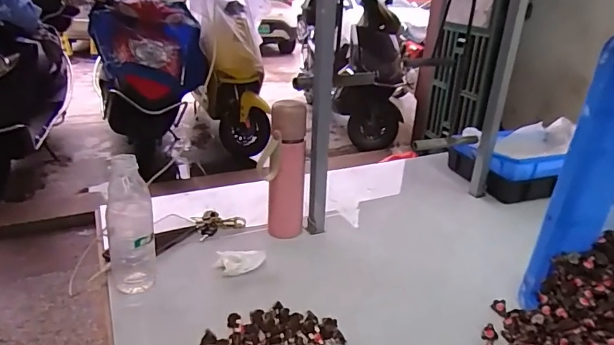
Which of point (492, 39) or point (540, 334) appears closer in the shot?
point (540, 334)

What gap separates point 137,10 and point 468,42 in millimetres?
1875

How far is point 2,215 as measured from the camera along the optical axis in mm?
2315

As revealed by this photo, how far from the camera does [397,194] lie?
1.047 m

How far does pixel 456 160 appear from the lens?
3.715ft

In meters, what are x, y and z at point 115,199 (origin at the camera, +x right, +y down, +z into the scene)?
(-0.285, 0.040, 0.652)

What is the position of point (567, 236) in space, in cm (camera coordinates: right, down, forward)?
(38.0, 9.4, 63.9)

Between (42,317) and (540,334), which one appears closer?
(540,334)

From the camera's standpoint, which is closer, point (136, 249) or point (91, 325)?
point (136, 249)

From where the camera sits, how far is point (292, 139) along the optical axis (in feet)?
2.571

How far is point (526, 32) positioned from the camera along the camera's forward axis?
2.450 meters

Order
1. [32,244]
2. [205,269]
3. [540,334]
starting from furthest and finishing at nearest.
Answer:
[32,244] > [205,269] > [540,334]

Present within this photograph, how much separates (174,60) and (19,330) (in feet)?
5.494

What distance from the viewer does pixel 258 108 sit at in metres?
2.809

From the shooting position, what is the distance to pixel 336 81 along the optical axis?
788mm

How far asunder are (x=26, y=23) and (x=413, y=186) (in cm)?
220.5

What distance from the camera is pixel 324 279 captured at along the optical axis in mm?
725

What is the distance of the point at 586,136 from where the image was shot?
0.578 meters

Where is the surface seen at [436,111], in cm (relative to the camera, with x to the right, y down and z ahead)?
(81.8, -38.3, 276.6)

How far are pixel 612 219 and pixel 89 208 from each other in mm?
2339

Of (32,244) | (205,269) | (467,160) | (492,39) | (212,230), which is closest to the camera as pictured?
(205,269)

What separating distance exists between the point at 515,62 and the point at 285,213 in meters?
2.291

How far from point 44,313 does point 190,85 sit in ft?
5.183
